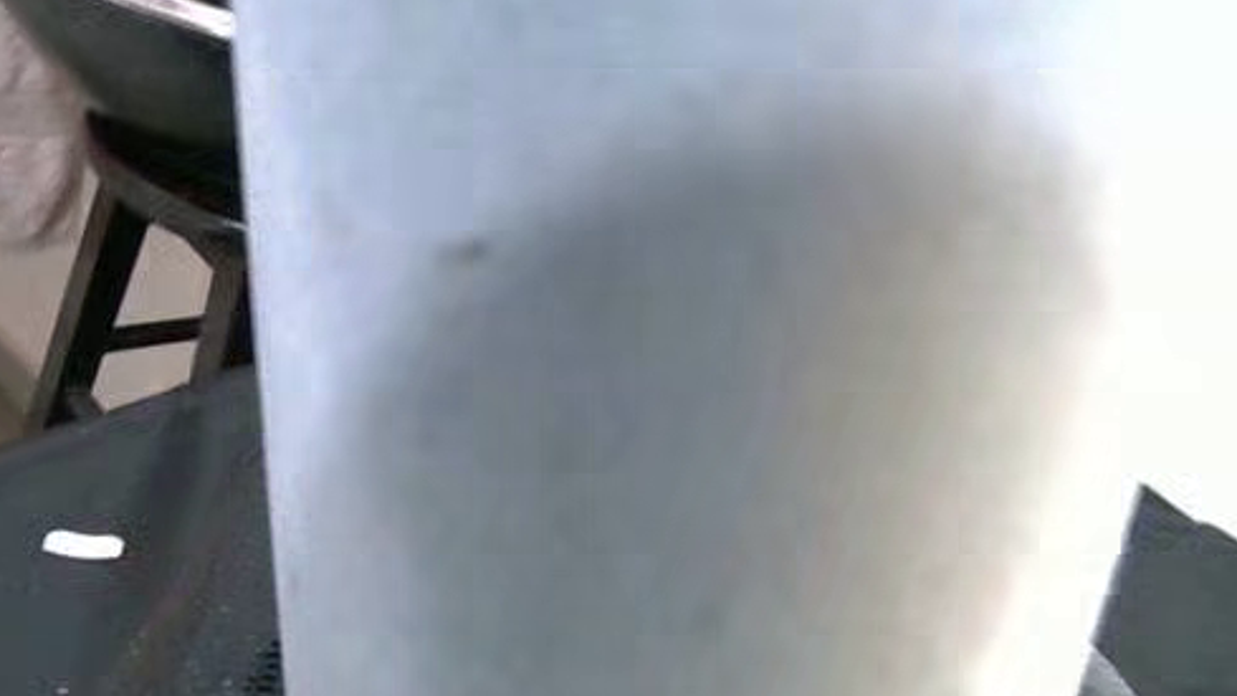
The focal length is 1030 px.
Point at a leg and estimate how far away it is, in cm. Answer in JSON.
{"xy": [679, 330], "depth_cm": 4.7}
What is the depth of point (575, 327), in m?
0.05
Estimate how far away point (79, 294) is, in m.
0.68
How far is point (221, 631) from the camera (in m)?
0.07
